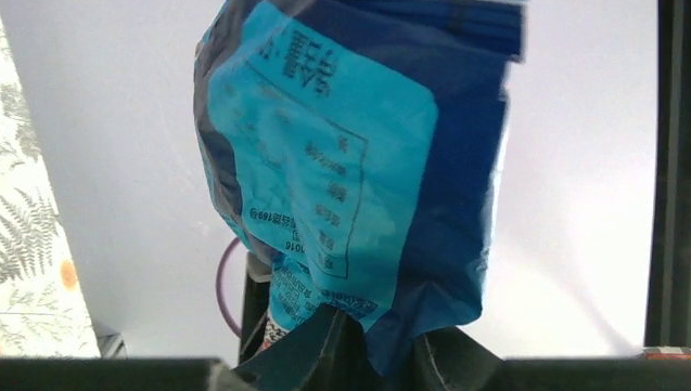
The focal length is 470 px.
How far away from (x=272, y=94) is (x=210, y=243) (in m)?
0.639

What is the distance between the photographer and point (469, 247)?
3.74 inches

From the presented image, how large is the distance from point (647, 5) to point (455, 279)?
34.56 inches

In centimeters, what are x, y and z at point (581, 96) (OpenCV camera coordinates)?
(39.7, -16.6, 75.9)

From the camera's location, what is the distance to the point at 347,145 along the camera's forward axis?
96 millimetres

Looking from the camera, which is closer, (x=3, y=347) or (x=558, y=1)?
(x=3, y=347)

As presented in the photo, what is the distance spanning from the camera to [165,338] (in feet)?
2.354

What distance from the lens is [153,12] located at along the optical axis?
0.651m

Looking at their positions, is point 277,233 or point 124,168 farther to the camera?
point 124,168

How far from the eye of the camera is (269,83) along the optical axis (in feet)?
0.332

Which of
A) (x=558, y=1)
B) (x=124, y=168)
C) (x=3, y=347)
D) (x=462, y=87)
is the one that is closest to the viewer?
(x=462, y=87)

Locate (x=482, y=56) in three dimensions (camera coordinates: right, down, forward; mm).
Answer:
(25, -25, 83)

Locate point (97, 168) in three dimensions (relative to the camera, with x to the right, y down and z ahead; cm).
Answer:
(-33.6, -3.6, 66.7)

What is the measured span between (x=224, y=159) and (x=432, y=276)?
0.211 feet

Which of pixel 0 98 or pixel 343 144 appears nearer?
pixel 343 144

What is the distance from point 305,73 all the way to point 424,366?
0.200ft

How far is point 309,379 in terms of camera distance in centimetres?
6.9

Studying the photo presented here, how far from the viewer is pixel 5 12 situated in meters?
0.618

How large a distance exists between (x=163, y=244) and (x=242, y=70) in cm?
64.5

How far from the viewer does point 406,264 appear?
101mm

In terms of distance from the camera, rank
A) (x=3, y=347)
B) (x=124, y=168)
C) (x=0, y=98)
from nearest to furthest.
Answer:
1. (x=3, y=347)
2. (x=0, y=98)
3. (x=124, y=168)

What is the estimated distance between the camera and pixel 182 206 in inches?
27.28

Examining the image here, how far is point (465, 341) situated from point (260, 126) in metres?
0.065
